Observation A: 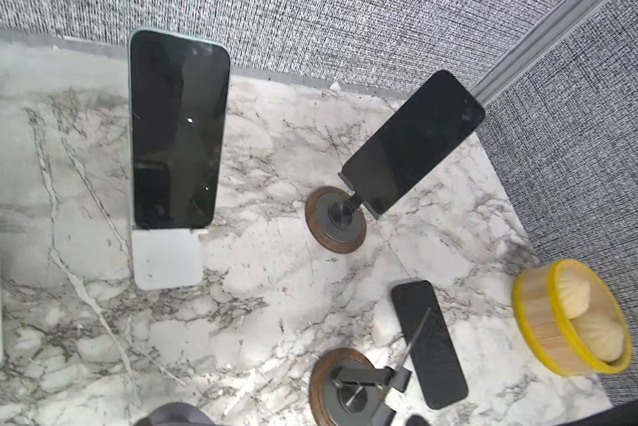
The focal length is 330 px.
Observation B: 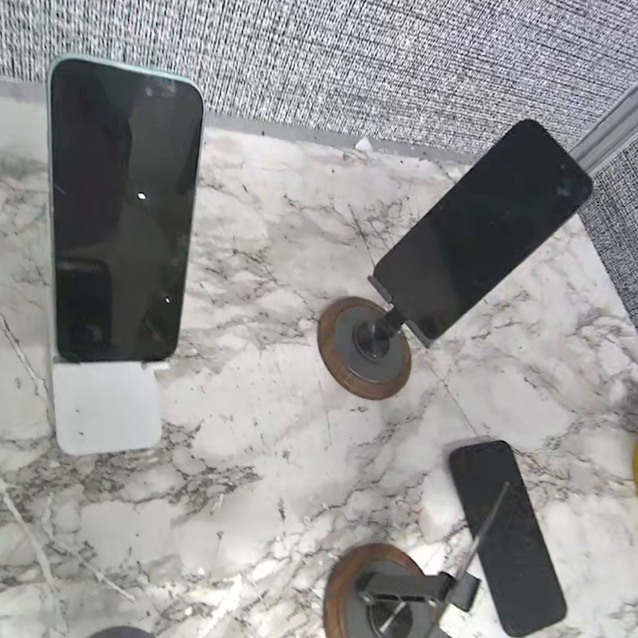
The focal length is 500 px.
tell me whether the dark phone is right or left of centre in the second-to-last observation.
left
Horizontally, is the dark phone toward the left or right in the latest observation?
left
